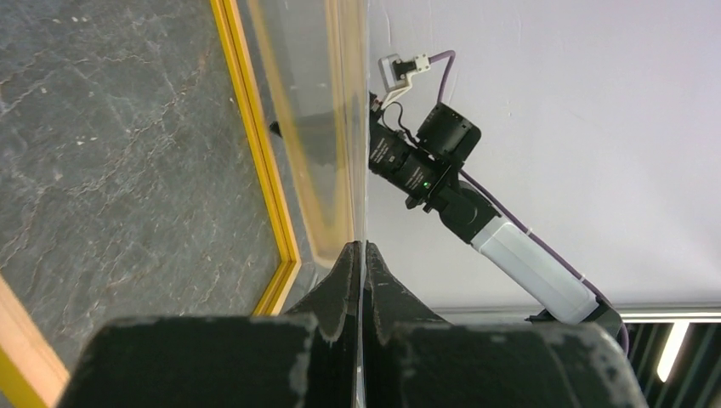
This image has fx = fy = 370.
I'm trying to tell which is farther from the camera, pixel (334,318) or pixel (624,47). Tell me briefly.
Pixel (624,47) is the farther one.

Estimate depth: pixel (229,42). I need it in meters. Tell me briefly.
Approximately 0.401 m.

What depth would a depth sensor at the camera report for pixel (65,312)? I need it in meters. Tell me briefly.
0.209 m or so.

